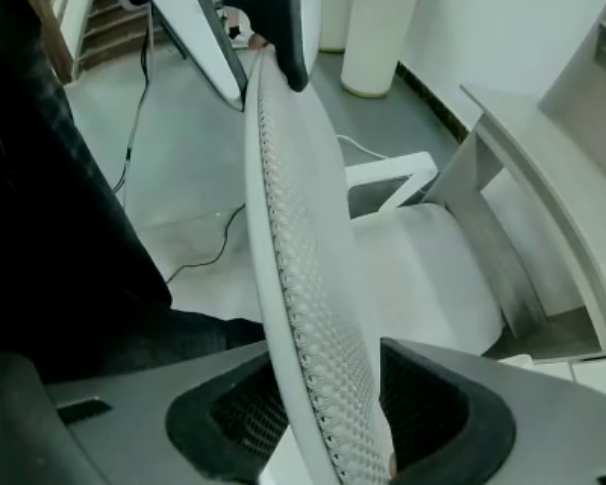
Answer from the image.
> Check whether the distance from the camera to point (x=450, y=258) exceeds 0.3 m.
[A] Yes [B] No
A
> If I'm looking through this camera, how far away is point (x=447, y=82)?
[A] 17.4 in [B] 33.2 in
B
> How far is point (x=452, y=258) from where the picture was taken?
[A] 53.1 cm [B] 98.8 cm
A
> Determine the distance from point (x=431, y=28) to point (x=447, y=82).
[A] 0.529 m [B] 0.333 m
B
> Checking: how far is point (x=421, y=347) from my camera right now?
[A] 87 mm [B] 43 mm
A
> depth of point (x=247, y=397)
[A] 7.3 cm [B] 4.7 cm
A
